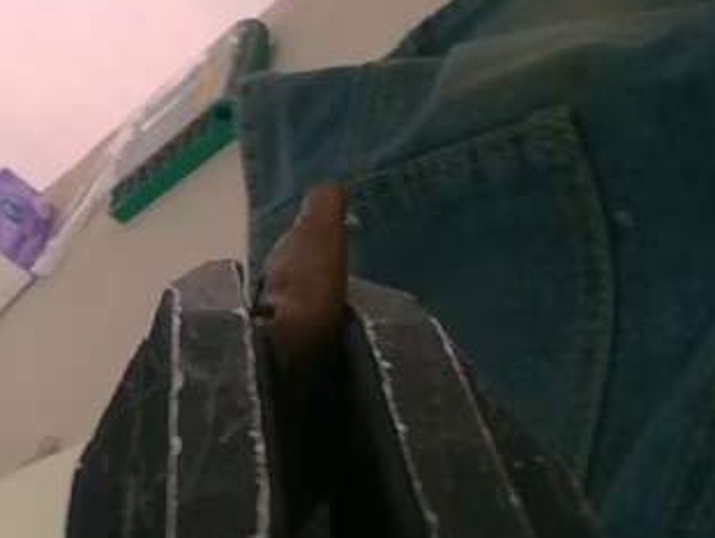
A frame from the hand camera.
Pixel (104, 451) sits 65 mm from the camera.
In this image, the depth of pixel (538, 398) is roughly 258 mm.
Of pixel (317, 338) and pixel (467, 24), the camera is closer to pixel (317, 338).
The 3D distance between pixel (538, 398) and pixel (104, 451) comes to 205 mm.
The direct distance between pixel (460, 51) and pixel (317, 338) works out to 258 mm.
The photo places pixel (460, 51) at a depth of 321 mm.
